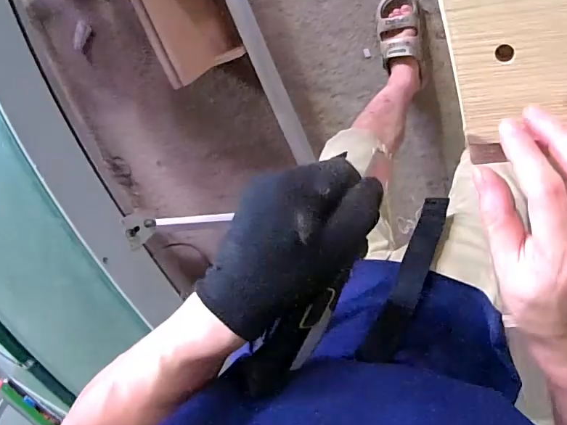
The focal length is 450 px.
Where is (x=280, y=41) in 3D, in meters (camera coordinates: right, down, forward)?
(-0.017, -0.495, 1.235)

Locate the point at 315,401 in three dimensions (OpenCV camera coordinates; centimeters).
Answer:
(1.9, 13.2, 29.1)

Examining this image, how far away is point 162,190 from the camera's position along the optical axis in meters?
1.855

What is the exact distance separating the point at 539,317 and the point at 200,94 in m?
1.412

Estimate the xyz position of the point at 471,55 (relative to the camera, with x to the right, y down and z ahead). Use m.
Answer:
(0.109, -0.090, 0.232)

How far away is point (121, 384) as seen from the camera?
0.294 meters

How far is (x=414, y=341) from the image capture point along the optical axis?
15.93 inches

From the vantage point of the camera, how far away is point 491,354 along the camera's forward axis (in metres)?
0.403

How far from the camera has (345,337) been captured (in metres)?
0.417

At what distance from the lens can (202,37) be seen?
3.562 ft

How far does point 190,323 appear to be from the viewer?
28.0cm

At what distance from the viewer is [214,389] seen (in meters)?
0.300

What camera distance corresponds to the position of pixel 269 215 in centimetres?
26.7

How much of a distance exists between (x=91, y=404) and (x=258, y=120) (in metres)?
1.220
